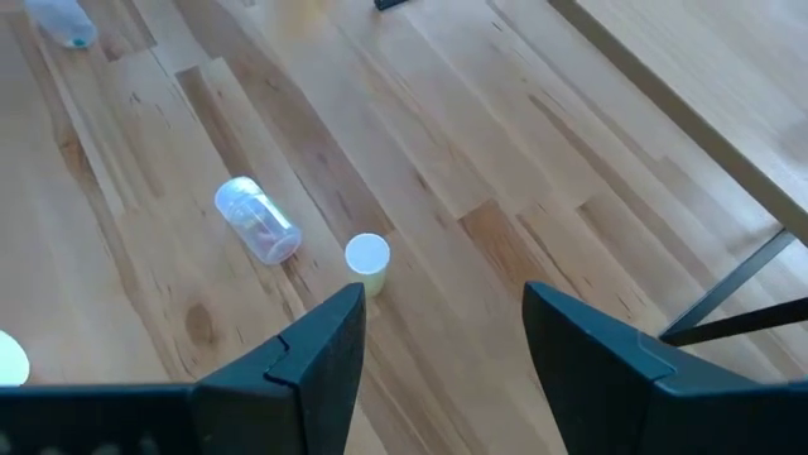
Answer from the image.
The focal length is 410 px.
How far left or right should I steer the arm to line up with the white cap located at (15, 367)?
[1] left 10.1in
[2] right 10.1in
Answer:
[1] left 10.1in
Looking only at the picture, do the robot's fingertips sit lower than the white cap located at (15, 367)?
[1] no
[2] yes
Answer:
[1] no
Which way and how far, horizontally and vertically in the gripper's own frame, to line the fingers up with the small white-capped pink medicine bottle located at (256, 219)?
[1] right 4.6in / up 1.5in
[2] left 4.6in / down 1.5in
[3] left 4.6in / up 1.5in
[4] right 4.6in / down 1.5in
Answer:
[2] left 4.6in / down 1.5in
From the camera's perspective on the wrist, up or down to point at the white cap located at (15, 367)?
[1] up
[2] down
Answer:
[2] down
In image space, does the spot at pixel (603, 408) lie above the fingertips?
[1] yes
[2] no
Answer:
[2] no
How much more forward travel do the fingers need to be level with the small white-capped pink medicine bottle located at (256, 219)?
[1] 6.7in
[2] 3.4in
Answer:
[1] 6.7in
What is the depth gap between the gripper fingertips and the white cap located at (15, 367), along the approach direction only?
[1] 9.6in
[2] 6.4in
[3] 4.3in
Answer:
[3] 4.3in
